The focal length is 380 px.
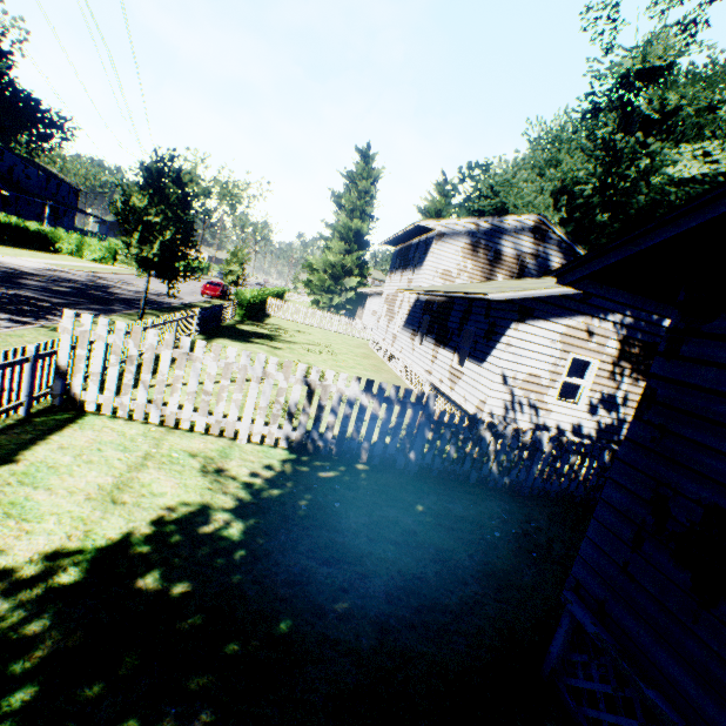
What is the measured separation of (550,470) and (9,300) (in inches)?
771

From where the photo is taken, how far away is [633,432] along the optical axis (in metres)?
3.85

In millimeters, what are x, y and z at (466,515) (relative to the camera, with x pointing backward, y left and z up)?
(-7445, -2057, -2997)

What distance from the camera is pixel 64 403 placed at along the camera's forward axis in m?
7.56

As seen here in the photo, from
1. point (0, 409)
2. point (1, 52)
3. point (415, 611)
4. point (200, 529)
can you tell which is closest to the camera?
point (415, 611)

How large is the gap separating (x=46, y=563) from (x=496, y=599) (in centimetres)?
551

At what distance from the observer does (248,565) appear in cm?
471

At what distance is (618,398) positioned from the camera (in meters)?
11.7

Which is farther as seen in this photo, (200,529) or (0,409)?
(0,409)

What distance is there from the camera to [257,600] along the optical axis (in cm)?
425

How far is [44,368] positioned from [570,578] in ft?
29.6

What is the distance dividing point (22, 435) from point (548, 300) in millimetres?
12146

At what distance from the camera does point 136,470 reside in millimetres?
6027

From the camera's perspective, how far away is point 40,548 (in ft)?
13.7

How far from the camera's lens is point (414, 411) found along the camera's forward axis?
827 cm

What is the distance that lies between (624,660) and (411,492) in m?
4.59

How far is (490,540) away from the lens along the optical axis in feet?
22.1

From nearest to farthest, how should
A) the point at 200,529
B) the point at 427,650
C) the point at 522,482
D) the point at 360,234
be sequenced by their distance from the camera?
the point at 427,650 < the point at 200,529 < the point at 522,482 < the point at 360,234

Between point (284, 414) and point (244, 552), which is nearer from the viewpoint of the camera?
point (244, 552)

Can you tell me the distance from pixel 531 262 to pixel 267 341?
1529cm

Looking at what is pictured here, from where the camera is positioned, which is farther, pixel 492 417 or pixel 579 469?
pixel 492 417

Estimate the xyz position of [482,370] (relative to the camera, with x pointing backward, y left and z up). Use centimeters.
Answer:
(-1179, -375, -23)

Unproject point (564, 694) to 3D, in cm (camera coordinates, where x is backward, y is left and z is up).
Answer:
(-402, -214, -352)
